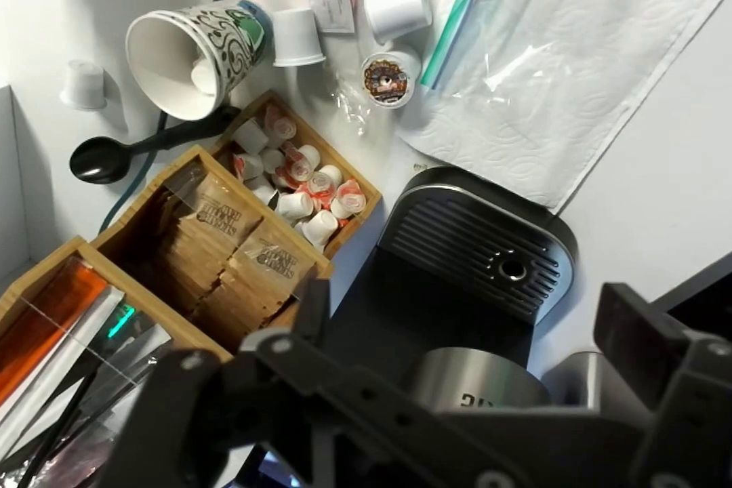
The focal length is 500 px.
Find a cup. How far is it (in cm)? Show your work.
Location: (297, 48)
Edge pixels: (275, 39), (318, 34)
Size in pixels = sqrt((318 - 275)**2 + (39 - 34)**2) = 43 px
Actual size ~ 4.0 cm
Depth = focal length * actual size / size in pixels = 500 * 4.0 / 43 = 46.5 cm
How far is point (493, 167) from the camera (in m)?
0.490
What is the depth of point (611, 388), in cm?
55.6
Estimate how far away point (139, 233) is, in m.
0.450
